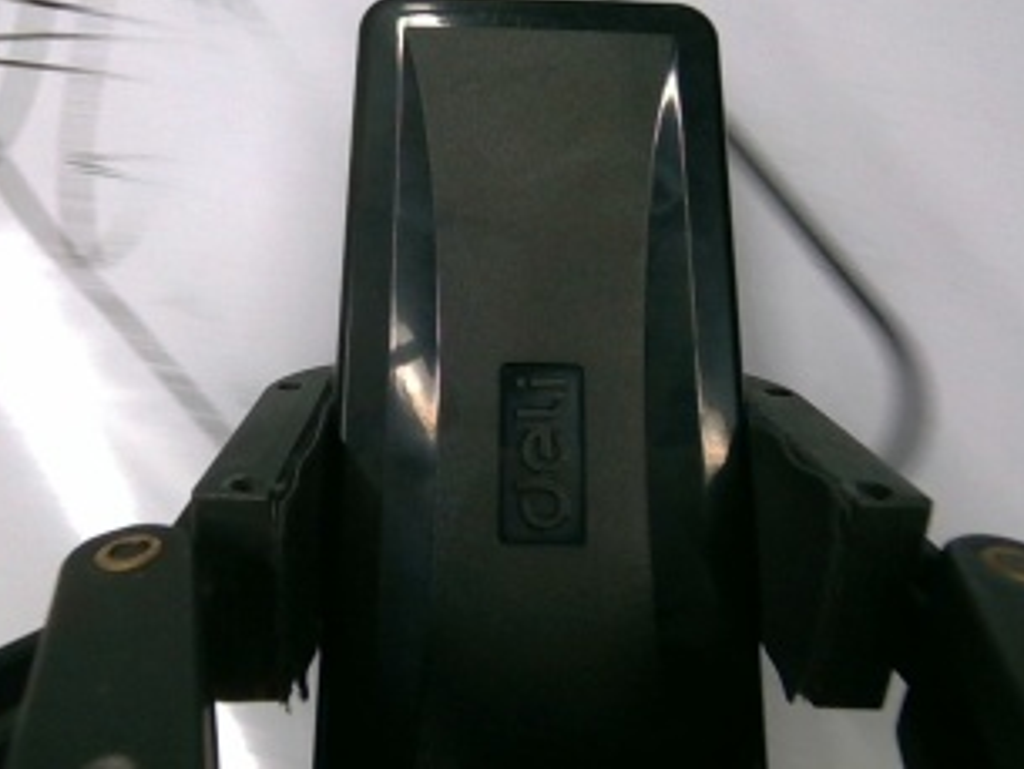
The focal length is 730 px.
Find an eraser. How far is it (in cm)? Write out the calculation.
Position in the image: (532, 381)
Opposite edges: (340, 380), (736, 384)
Span in pixels = √((736 - 340)² + (384 - 380)²) = 396 px
Actual span ≈ 4.3 cm
Distance = focal length · actual span / span in pixels = 730 · 4.3 / 396 = 7.9 cm
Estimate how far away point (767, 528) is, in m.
0.073
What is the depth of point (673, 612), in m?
0.073
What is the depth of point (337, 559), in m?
0.076
